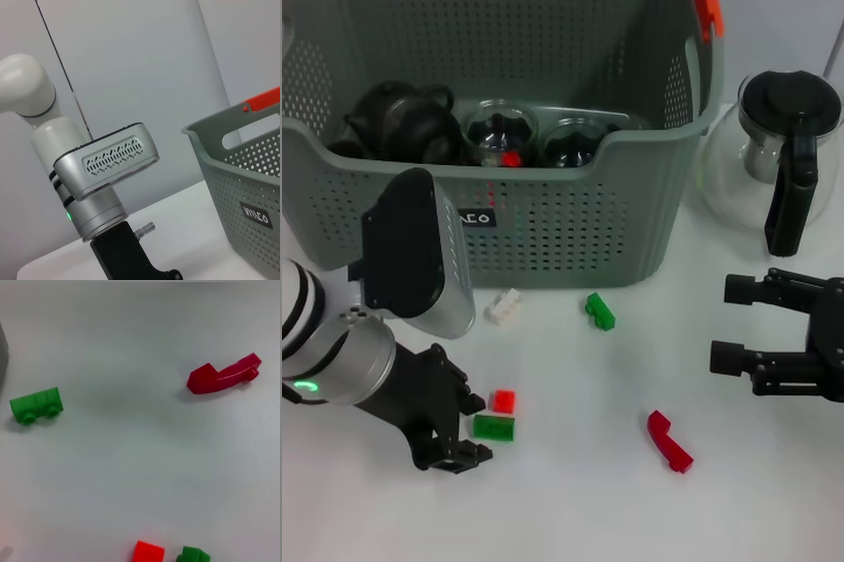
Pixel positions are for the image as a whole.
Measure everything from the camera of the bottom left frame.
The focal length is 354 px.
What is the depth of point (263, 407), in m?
0.241
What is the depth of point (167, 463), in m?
0.223
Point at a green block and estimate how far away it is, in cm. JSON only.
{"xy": [36, 405], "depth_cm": 22.5}
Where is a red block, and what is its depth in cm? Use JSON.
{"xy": [223, 376], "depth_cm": 23.6}
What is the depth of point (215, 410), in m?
0.240
